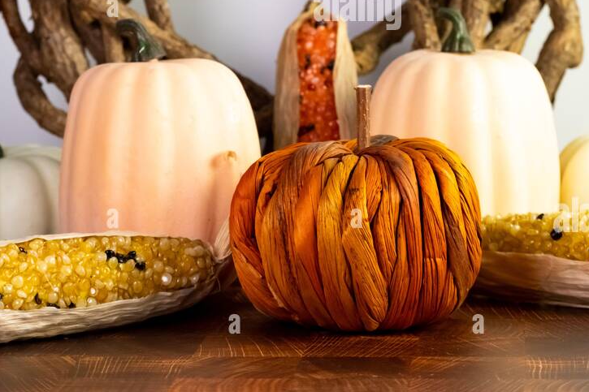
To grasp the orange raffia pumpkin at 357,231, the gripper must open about 0.119m.
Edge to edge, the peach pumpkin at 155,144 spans 0.103m.
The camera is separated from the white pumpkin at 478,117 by 0.973m.
